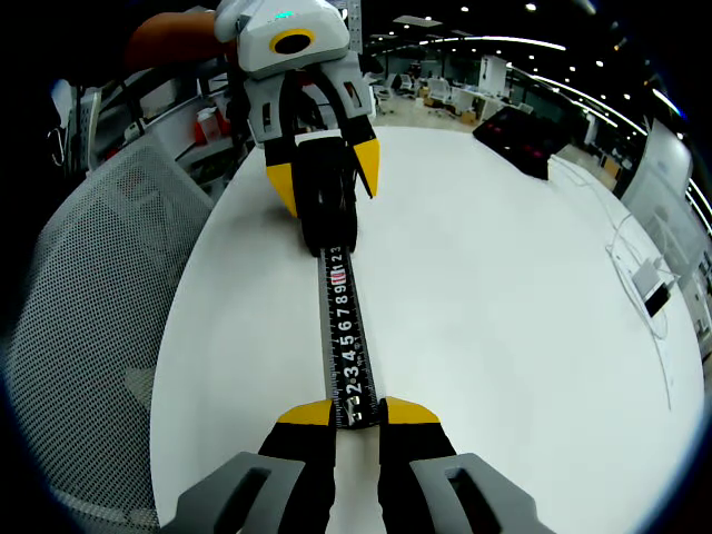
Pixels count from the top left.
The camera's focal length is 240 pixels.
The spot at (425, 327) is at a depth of 15.6 cm.
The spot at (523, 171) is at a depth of 33.2 cm.
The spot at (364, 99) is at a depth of 14.0 cm.
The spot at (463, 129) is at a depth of 264.0 cm.
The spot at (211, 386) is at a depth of 12.9 cm.
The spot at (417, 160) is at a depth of 32.3 cm.
